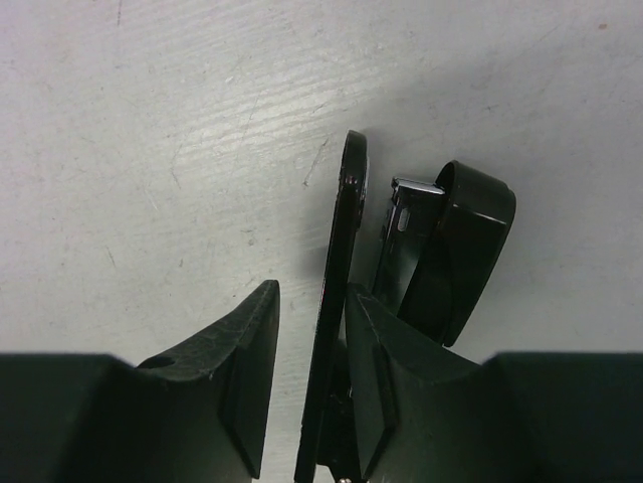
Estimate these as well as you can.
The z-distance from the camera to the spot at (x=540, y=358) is 34 mm.
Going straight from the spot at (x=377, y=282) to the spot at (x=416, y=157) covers 52 mm.
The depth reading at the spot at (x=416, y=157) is 156 mm.
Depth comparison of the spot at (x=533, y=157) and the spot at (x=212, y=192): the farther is the spot at (x=212, y=192).
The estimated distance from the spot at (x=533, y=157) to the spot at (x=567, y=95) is 24 mm.
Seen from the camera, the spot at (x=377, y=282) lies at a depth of 158 mm.
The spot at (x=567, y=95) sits 142 mm from the camera.
